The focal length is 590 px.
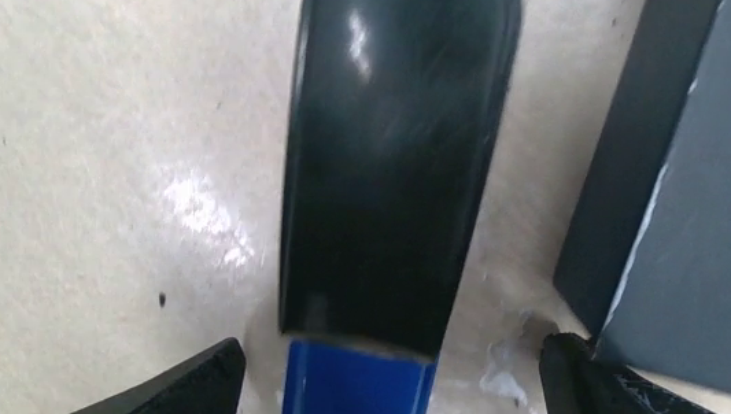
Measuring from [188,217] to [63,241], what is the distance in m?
0.033

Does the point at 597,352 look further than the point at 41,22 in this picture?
No

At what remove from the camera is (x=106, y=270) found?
0.156 metres

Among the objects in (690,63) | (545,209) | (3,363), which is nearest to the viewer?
(690,63)

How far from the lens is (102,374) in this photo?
0.161 metres

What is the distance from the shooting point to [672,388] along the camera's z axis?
139 mm

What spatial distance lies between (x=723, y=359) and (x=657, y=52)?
6.0cm

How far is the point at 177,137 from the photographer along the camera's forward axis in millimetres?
149

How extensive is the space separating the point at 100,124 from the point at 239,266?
0.155 ft

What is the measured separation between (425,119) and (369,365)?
0.042m

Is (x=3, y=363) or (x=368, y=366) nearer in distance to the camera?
(x=368, y=366)

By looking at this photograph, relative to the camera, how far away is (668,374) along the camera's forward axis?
3.88 inches

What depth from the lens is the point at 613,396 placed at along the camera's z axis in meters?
0.101

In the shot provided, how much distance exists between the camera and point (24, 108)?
153 mm

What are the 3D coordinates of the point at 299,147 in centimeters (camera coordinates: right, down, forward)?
(-0.8, -0.8, 7.8)

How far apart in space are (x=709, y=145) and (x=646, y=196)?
1.3 cm

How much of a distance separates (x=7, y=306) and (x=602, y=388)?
148 millimetres

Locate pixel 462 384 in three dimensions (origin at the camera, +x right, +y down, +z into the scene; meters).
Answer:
(0.026, 0.046, 0.150)

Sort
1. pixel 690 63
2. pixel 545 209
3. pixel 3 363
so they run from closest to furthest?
pixel 690 63 < pixel 545 209 < pixel 3 363

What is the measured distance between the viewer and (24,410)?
0.542 ft

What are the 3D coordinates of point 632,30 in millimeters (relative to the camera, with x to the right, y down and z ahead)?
(62, -41, 132)

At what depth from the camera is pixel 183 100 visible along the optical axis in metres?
0.148
